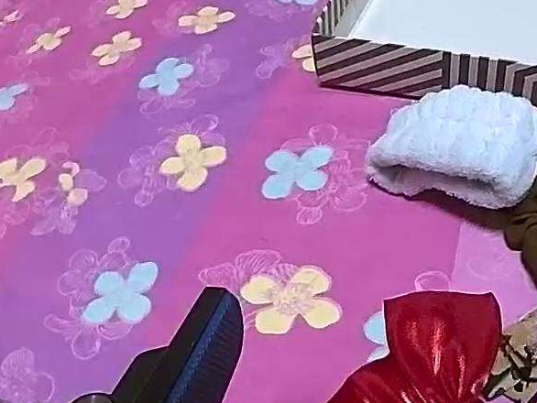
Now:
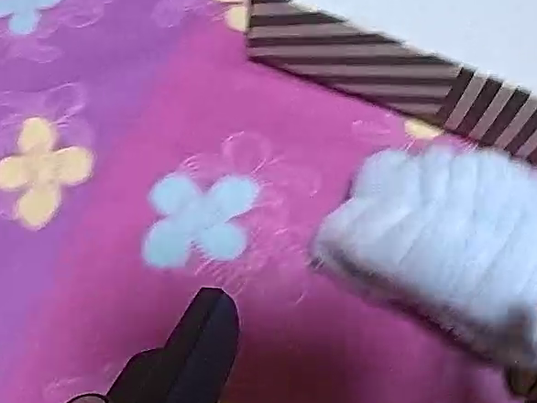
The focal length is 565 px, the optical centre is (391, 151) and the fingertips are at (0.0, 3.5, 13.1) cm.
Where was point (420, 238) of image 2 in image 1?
[415, 136]
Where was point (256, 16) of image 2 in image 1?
[316, 53]
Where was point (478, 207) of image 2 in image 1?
[448, 112]
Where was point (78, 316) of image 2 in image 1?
[219, 232]
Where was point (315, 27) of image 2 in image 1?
[353, 50]
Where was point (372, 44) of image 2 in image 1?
[388, 51]
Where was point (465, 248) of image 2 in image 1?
[441, 134]
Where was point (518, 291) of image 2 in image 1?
[474, 147]
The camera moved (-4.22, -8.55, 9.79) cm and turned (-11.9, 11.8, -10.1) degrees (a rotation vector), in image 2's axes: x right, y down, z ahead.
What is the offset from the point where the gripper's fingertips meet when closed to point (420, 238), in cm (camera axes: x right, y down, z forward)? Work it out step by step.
In image 1: (415, 136)
Lens distortion: small
Without the rotation = (415, 136) rotated by (11.9, -11.8, 10.1) degrees = (310, 10)
Shift in y = 10 − 238 = -228 px
Pixels from centre = 10 − 151 = -141 px
Depth = (focal length × move down − pixels from centre × move ahead) ÷ shift = (565 × (-8.55) − (-141) × 9.79) ÷ (-228) = (-4830.75 − (-1380.39)) ÷ (-228) = -3450.36 ÷ (-228) = 15.1 cm
Right of the camera = (x − centre x) × depth ÷ focal length = (420 − 391) × 15.1 ÷ 565 = 0.8 cm
Down from the camera = (y − centre y) × depth ÷ focal length = (238 − 151) × 15.1 ÷ 565 = 2.3 cm
Offset = (right, down, depth) − fingertips = (0.8, 2.3, 15.1) − (0.0, 3.5, 13.1) = (0.8, -1.2, 2.0) cm
Would closing now pinch that exact spot? no
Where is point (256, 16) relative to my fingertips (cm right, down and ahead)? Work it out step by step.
In image 1: (316, 53)
Lens distortion: small
Without the rotation = (316, 53) rotated by (11.9, -11.8, 10.1) degrees = (216, -107)
Shift in y = -107 − 16 = -123 px
Pixels from centre = -107 − 151 = -258 px
Depth = (focal length × move down − pixels from centre × move ahead) ÷ shift = (565 × (-8.55) − (-258) × 9.79) ÷ (-123) = (-4830.75 − (-2525.82)) ÷ (-123) = -2304.93 ÷ (-123) = 18.7 cm
Right of the camera ≈ -4.7 cm
Down from the camera ≈ -4.7 cm
Offset = (right, down, depth) − fingertips = (-4.7, -4.7, 18.7) − (0.0, 3.5, 13.1) = (-4.7, -8.2, 5.6) cm
Would closing now pinch that exact spot? no
